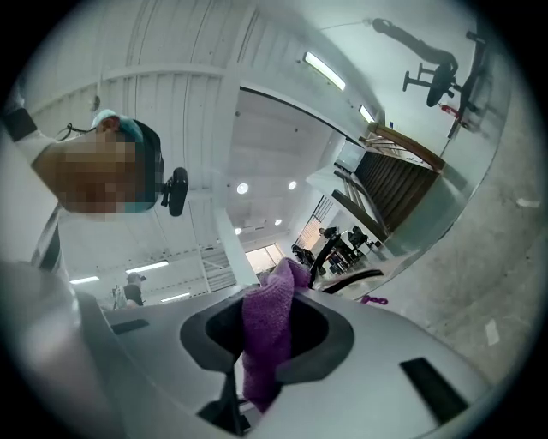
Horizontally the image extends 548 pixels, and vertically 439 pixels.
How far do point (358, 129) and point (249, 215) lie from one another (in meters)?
6.190

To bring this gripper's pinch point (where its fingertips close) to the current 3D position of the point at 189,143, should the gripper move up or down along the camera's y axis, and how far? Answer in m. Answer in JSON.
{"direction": "up", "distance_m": 1.269}

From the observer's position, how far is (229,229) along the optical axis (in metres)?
2.326

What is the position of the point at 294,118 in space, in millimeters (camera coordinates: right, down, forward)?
(983, -4449, 4752)

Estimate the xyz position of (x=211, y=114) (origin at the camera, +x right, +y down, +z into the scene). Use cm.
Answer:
(-91.5, -160.0, 151.8)

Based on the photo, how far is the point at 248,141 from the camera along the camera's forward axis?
4.629 m

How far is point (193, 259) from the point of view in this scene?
3.180 meters

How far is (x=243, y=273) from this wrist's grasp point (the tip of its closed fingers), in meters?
1.902

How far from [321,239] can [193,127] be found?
7.275 meters

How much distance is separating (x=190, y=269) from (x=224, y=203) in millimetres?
2802

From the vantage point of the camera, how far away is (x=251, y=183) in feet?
19.432

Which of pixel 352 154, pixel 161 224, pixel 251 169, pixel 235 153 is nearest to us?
pixel 161 224

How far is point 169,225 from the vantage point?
7.836 ft

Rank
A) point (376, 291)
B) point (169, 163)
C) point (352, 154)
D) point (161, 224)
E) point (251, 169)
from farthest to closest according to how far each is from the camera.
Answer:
point (352, 154) → point (251, 169) → point (161, 224) → point (169, 163) → point (376, 291)

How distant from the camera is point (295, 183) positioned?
23.231 ft

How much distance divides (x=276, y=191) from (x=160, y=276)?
21.052 feet

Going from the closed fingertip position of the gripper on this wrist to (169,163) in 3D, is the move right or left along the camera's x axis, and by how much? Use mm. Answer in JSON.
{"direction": "left", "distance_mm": 1671}

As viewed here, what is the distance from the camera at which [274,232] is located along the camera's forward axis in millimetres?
9045

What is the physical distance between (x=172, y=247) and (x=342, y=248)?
4.669m

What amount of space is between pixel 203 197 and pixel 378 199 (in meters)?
3.574

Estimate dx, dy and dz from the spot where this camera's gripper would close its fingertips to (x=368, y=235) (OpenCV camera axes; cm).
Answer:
(159.3, 19.5, 172.9)

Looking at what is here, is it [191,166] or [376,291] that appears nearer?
[376,291]

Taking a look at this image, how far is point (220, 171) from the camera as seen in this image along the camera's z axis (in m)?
2.185

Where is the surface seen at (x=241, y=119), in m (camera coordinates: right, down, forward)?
(-1.127, -3.606, 3.862)

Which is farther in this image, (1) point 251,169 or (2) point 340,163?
(2) point 340,163

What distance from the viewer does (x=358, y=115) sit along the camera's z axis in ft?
8.597
